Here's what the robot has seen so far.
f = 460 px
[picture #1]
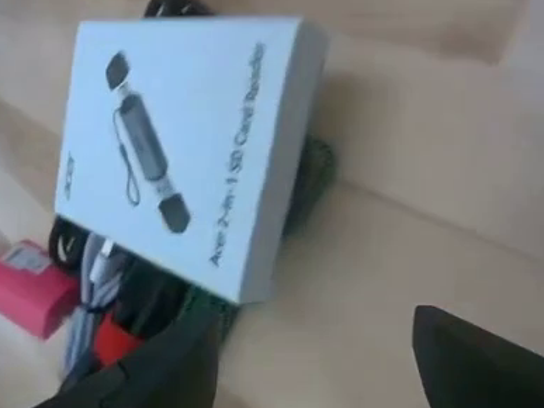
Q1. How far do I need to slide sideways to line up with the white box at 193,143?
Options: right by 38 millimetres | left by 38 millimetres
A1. left by 38 millimetres

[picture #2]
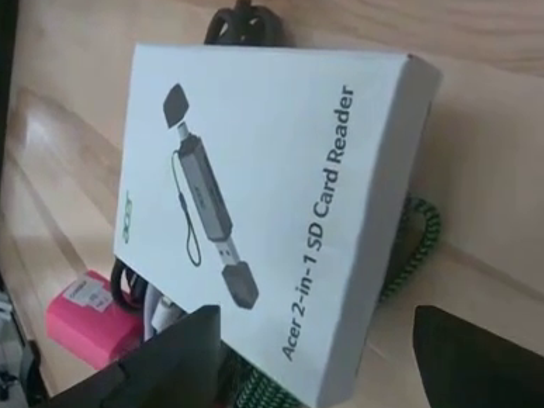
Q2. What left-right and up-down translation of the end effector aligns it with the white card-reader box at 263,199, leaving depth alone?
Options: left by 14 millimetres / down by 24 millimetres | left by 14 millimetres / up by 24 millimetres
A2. left by 14 millimetres / up by 24 millimetres

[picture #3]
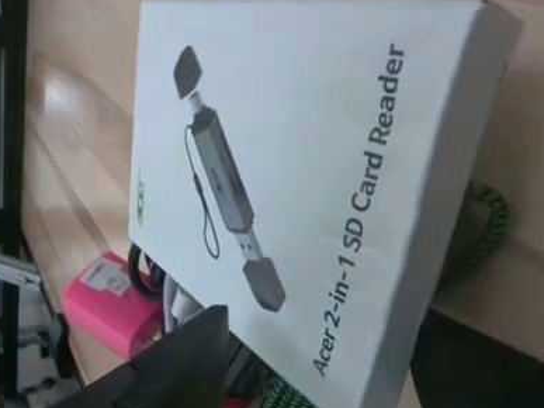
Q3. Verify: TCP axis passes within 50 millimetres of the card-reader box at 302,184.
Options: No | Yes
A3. Yes

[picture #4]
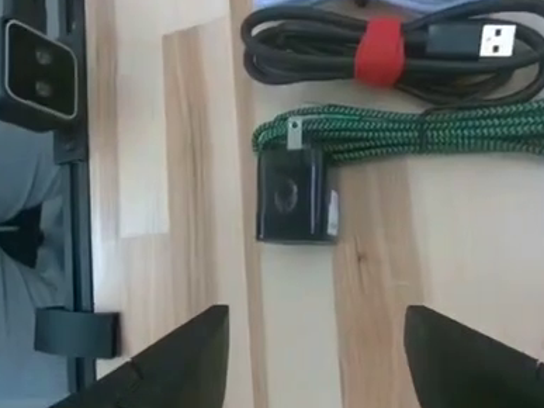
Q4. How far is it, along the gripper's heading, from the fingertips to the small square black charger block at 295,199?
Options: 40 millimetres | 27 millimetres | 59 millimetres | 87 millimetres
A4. 87 millimetres

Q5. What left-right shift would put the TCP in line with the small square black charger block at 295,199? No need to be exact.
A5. Left by 3 millimetres.

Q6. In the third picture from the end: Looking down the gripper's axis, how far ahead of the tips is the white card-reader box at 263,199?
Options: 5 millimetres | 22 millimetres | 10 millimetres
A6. 22 millimetres

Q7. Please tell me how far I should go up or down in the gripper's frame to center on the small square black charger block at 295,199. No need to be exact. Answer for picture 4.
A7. Up by 7 millimetres.

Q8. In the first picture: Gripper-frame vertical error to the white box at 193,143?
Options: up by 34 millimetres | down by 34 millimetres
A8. up by 34 millimetres

